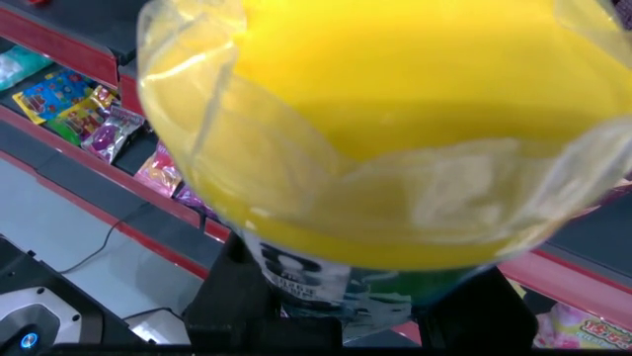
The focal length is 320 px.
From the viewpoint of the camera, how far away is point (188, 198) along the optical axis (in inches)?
28.87

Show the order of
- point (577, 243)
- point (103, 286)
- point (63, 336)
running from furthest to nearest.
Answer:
point (103, 286)
point (63, 336)
point (577, 243)

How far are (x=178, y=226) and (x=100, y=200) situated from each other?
307 millimetres

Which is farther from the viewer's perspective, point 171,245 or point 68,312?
point 171,245

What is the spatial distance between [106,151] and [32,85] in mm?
353

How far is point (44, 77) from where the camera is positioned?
90.4cm

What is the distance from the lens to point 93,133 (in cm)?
80.6

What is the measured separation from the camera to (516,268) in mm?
288

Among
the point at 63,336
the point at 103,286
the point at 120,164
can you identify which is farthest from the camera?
the point at 103,286

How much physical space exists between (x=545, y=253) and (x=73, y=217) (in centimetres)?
141.3

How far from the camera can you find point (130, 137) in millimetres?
806

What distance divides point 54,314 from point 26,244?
1.044 m

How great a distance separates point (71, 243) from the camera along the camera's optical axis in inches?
44.98

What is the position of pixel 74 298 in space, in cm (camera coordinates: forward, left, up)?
(40.1, 29.7, -14.8)

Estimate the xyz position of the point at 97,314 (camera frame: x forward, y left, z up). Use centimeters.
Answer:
(39.8, 26.7, -16.8)

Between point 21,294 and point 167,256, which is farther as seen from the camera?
point 167,256

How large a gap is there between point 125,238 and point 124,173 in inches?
19.36

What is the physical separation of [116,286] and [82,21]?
3.113 ft

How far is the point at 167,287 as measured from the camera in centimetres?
108.0

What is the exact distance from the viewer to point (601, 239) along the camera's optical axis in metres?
0.275

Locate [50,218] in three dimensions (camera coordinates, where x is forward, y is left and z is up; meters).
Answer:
(1.181, 0.962, -0.143)

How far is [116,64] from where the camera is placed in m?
0.378
